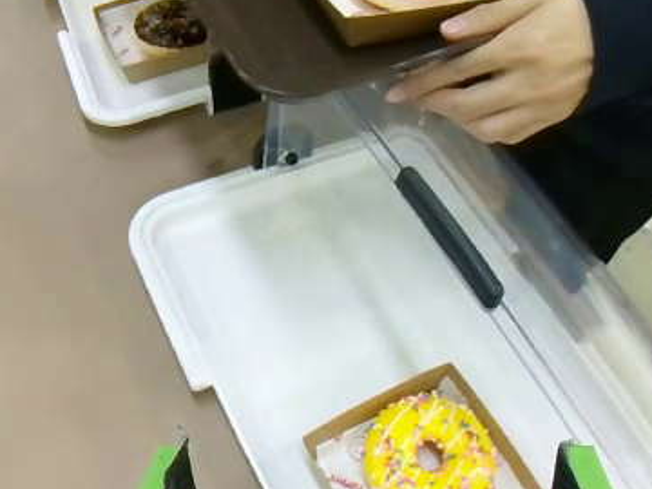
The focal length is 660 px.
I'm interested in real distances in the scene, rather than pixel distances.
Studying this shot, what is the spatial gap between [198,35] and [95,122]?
16.0 centimetres

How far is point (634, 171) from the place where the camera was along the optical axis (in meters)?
0.61

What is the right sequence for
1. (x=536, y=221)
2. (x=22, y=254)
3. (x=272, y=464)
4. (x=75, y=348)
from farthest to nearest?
(x=22, y=254) > (x=75, y=348) > (x=272, y=464) > (x=536, y=221)

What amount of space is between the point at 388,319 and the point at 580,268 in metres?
0.18

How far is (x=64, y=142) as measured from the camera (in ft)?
2.04

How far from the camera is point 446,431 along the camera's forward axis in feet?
1.44

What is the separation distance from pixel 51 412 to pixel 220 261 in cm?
18.4

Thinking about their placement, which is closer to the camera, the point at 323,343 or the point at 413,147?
the point at 413,147

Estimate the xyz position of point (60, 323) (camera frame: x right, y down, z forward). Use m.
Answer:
(-0.217, 0.062, 0.504)

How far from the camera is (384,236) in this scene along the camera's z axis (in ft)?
1.88

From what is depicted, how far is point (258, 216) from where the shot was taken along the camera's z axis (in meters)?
0.57

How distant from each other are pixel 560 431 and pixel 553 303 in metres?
0.17

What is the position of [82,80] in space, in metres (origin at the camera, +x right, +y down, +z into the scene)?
(-0.253, -0.171, 0.636)

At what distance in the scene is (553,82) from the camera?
1.198 feet

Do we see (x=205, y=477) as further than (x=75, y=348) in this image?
No

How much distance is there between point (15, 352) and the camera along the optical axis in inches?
19.09

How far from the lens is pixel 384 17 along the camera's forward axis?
38.5 cm
